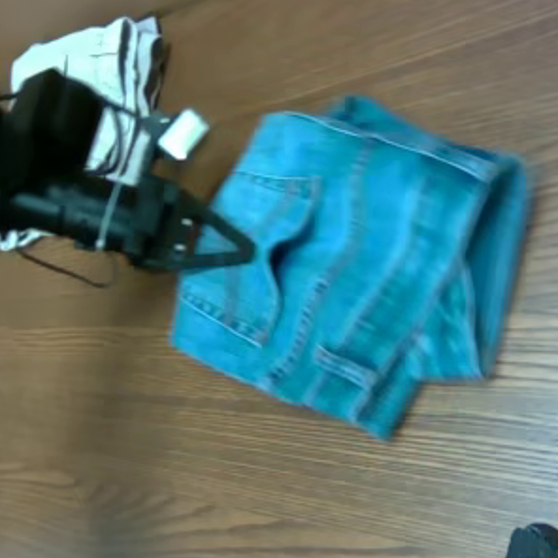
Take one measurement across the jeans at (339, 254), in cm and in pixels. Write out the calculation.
True span ≈ 24.4 cm
Edge pixels: (214, 206), (504, 319)
Apparent span = √((504 - 214)² + (319 - 206)²) = 311 px
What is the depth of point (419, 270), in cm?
41.0
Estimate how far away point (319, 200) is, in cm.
46.1
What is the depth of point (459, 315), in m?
0.400
